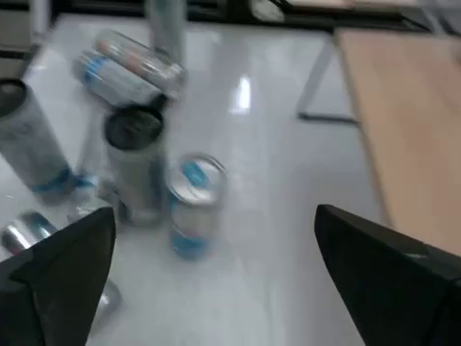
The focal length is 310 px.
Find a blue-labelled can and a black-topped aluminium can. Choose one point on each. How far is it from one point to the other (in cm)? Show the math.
Blue-labelled can: pixel (196, 179), depth: about 26.4 cm
Black-topped aluminium can: pixel (4, 105), depth: about 27.7 cm
Offset in the image plane: about 18.4 cm
Depth offset = 27.7 - 26.4 = 1.3 cm
Straight-line distance = sqrt(offset in the image plane^2 + depth offset^2) = sqrt(18.4^2 + 1.3^2) = 18.4 cm
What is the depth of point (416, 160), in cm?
26.2
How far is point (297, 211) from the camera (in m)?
0.40
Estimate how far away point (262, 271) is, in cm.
35.4
